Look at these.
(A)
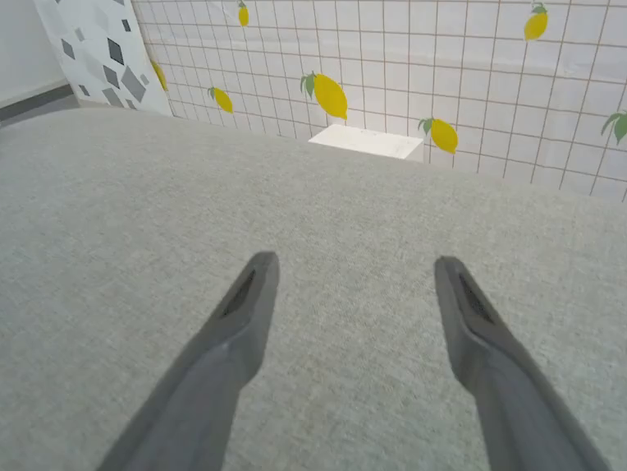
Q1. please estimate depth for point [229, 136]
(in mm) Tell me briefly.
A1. Approximately 339 millimeters.

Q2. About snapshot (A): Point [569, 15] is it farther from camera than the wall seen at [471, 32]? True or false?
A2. False.

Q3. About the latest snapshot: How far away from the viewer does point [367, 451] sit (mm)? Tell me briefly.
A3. Around 116 millimeters.

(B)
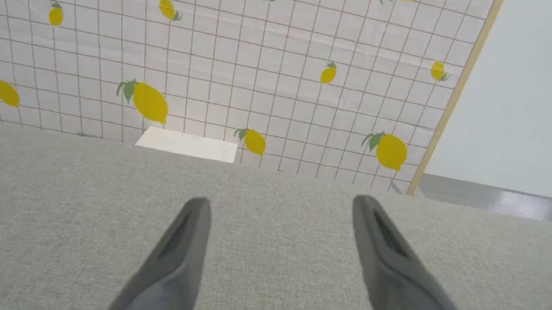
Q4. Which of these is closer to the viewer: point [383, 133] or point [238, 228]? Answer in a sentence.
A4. Point [238, 228] is closer to the camera.

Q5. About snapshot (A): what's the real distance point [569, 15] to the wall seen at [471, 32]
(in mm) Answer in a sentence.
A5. It's about 142 millimeters.

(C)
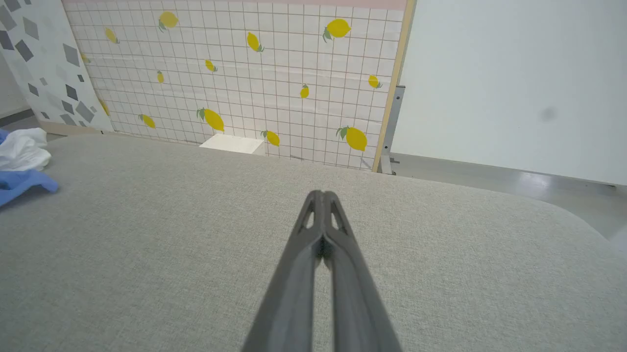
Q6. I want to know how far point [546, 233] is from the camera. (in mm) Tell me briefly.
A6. Estimated at 328 millimeters.

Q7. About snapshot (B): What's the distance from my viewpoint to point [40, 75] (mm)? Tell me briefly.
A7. 856 millimeters, roughly.

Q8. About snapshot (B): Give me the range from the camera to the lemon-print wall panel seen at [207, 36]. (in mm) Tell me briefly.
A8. 814 millimeters.

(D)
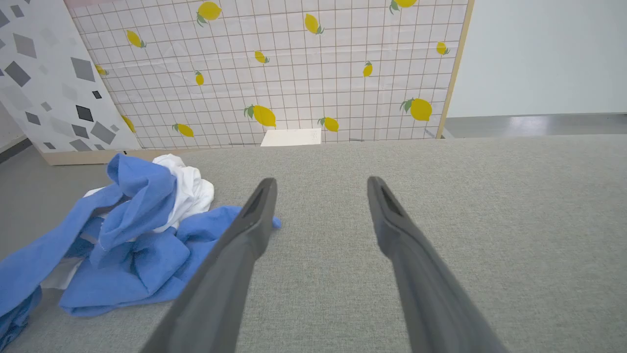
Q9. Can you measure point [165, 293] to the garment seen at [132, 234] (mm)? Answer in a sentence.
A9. My estimate is 63 millimeters.

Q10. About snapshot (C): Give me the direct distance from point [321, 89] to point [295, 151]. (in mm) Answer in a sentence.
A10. My estimate is 277 millimeters.

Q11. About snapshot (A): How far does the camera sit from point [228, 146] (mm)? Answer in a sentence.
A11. It's 322 millimeters away.

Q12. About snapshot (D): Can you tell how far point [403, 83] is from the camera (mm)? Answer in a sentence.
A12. That's 833 millimeters.

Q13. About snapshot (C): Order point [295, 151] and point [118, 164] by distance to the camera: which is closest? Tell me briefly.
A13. point [118, 164]

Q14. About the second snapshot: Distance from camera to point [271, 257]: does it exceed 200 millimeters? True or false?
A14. True.

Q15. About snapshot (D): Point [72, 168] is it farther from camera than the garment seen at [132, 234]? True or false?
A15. True.

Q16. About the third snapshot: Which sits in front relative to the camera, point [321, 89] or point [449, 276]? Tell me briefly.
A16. Point [449, 276], by the look of it.

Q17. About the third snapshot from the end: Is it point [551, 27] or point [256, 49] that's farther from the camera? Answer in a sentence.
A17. That would be point [551, 27].

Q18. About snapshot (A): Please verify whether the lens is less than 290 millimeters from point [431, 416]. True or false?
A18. True.

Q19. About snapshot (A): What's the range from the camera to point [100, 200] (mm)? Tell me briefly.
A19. About 263 millimeters.

